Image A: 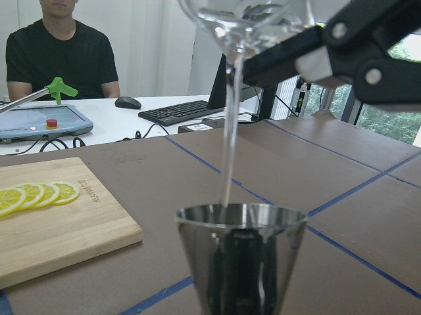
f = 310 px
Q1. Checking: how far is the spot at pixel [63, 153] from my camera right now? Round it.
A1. 59 cm

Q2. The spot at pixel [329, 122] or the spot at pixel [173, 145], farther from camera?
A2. The spot at pixel [329, 122]

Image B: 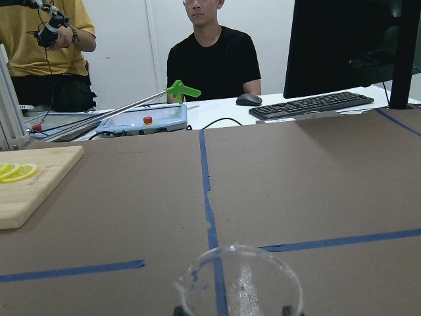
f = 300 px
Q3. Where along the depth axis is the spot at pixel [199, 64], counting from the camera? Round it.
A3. 152 cm

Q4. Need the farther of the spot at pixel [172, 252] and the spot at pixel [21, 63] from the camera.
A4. The spot at pixel [21, 63]

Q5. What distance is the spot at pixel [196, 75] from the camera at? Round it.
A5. 154 cm

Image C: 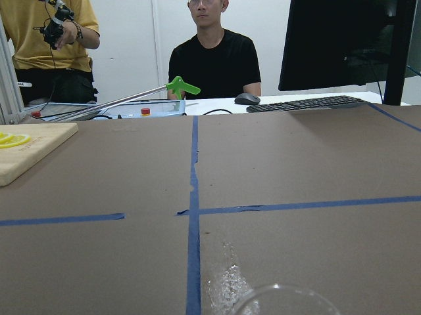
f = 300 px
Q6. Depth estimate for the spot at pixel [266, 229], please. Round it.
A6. 29 cm

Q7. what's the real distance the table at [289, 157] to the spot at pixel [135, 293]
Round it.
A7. 30 cm

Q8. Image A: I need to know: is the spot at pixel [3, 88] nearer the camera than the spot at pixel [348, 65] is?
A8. No

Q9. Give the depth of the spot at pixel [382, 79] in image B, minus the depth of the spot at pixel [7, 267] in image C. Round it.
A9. 58 cm

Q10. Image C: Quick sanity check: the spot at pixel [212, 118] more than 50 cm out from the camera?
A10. Yes

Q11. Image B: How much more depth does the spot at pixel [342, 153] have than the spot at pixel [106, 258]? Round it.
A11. 19 cm

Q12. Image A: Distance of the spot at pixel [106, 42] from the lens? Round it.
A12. 150 cm

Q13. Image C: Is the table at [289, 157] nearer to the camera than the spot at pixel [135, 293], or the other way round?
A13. The spot at pixel [135, 293]

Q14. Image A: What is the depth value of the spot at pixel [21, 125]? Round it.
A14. 86 cm

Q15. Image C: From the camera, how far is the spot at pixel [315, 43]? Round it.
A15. 71 cm

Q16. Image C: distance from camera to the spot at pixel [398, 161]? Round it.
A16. 42 cm

